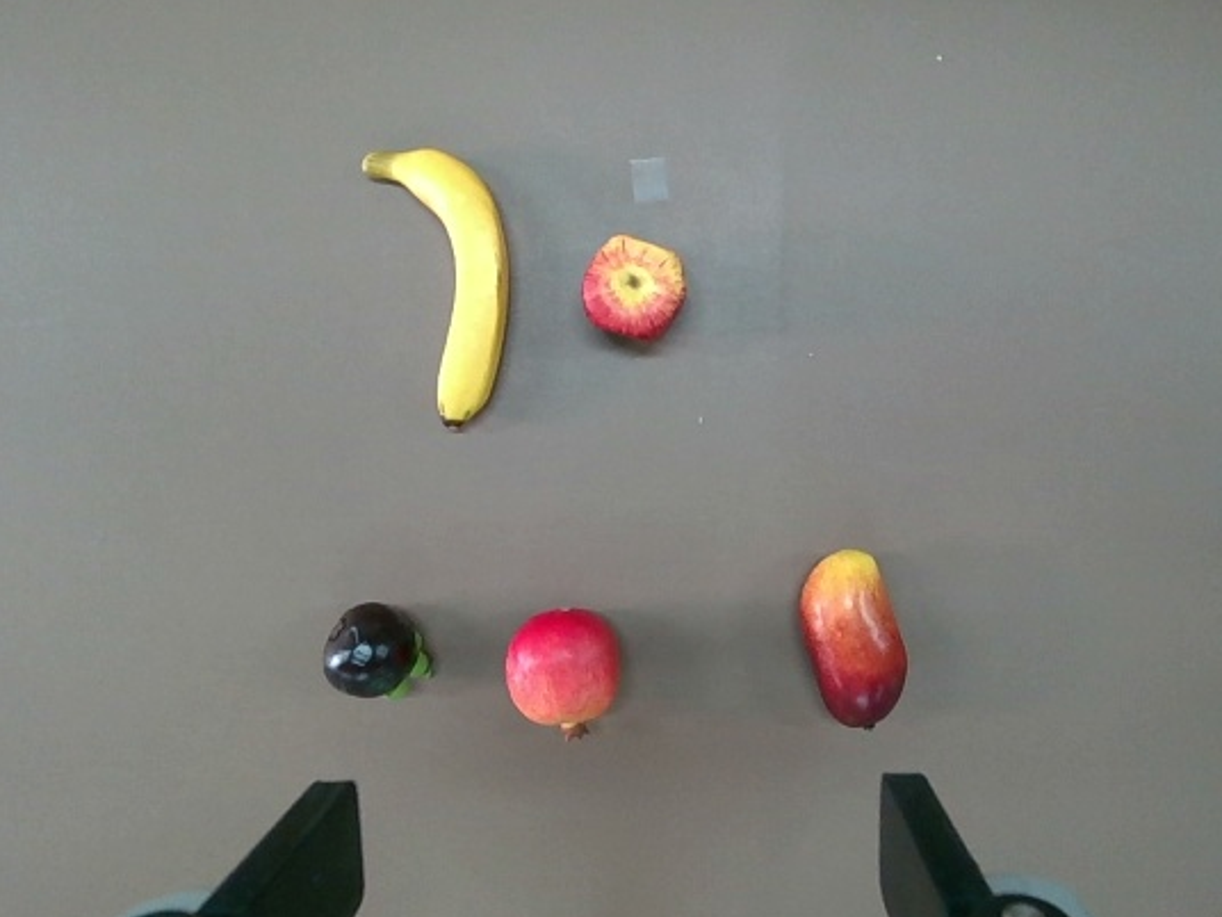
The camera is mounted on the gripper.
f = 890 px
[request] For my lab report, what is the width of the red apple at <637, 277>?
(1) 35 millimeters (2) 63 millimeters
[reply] 2
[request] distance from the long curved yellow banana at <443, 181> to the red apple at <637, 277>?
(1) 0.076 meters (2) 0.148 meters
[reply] 2
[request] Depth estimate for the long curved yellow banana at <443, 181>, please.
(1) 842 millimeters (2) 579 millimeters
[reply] 2
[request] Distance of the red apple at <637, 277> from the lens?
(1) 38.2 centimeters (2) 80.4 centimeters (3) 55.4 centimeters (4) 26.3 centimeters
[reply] 3
